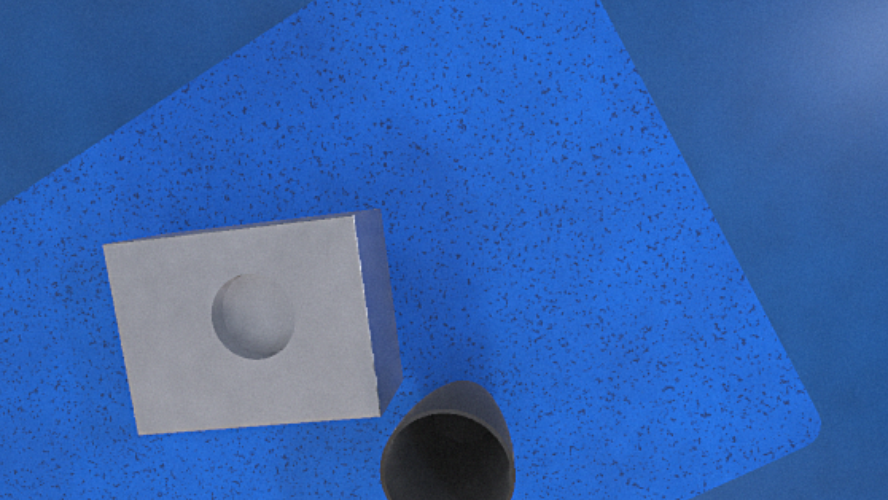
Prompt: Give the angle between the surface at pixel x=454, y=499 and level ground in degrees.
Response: 84°

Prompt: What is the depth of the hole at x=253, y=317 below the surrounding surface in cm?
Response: 1.3 cm

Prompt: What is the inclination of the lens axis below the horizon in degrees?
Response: 81°

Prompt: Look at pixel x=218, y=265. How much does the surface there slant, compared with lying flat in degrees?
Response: 0°

